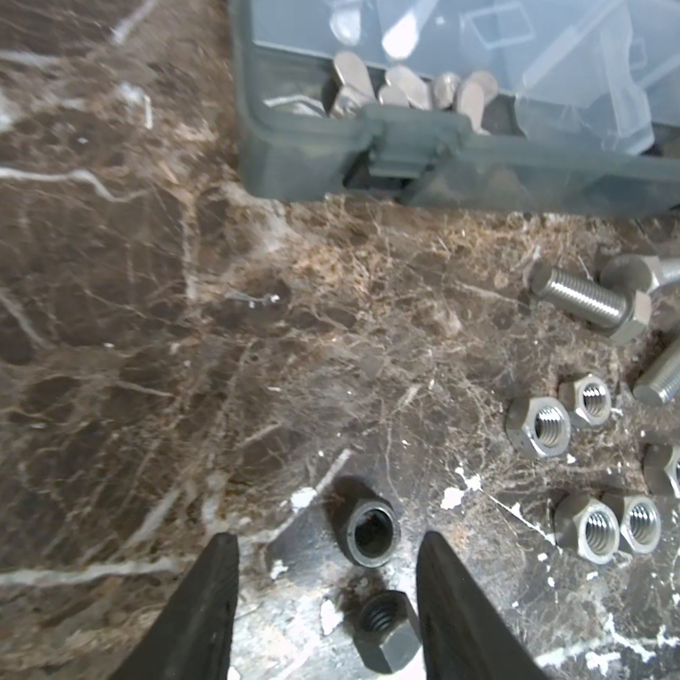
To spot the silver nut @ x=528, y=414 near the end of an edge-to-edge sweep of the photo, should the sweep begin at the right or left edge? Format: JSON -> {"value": "left"}
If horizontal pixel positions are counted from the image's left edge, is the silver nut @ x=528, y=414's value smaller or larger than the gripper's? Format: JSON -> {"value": "larger"}
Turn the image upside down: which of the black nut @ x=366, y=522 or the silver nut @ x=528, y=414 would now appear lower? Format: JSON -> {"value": "the silver nut"}
